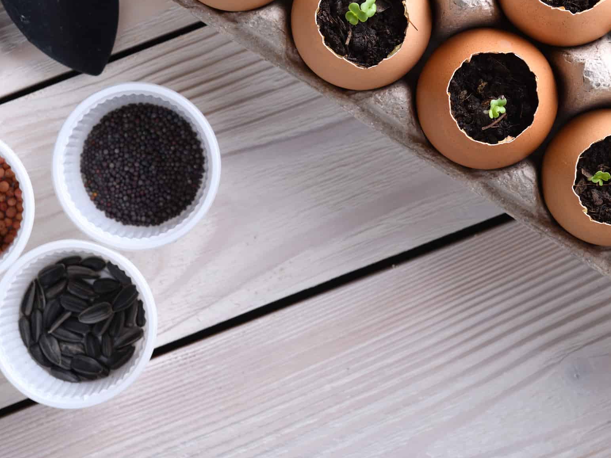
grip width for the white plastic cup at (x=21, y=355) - 5.8 cm
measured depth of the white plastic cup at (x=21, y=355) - 34.0 cm
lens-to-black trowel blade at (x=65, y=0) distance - 34.7 cm
